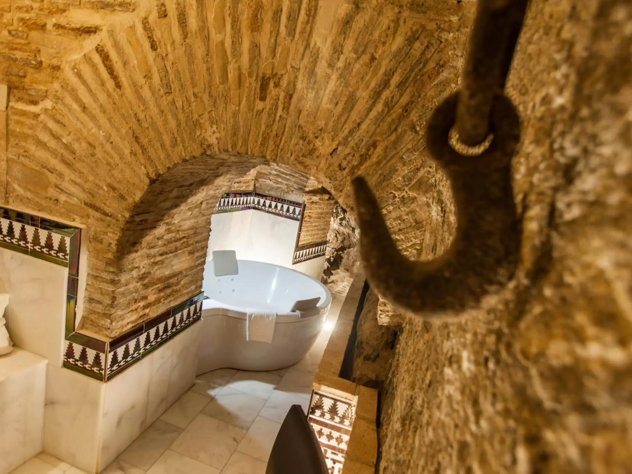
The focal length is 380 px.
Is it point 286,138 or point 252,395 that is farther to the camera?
point 252,395

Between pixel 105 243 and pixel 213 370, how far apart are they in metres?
2.05

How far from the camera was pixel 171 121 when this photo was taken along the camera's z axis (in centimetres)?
166

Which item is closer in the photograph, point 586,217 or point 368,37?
point 586,217

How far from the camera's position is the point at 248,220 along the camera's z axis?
5.38 metres

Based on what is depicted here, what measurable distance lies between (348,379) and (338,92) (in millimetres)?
1505

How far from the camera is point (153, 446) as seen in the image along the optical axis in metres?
2.69

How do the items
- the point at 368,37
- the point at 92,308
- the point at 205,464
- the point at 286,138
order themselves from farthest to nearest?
1. the point at 205,464
2. the point at 92,308
3. the point at 286,138
4. the point at 368,37

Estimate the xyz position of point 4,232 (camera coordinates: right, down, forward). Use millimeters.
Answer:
(-1912, -26, 2253)

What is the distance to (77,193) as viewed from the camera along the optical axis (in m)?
2.01

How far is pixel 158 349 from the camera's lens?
2.73 m

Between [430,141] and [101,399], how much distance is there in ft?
8.46

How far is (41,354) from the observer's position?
2.37 metres

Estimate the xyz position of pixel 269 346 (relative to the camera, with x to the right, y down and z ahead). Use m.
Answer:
(-0.46, 1.08, 3.71)

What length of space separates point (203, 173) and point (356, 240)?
4.18 meters

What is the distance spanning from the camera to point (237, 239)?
17.1ft

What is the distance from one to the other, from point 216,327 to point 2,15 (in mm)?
2699

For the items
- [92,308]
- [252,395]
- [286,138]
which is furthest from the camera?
[252,395]

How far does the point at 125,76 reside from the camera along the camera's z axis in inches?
66.0

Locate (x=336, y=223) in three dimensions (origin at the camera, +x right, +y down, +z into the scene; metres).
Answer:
(0.33, -0.22, 6.21)

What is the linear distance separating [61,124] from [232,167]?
0.89 metres

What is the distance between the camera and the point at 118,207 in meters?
1.95

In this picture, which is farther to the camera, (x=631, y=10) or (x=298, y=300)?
(x=298, y=300)
